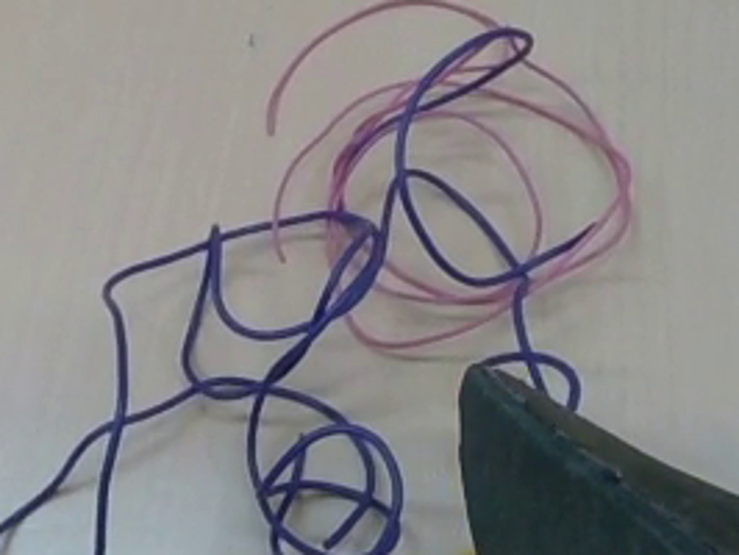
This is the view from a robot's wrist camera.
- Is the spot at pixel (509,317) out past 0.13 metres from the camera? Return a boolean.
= True
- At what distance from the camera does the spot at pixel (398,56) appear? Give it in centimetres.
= 28
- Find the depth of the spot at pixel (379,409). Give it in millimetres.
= 239
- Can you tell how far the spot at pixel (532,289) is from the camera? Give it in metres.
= 0.25
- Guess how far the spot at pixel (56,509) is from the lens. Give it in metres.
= 0.24
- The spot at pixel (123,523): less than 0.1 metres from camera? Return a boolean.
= False
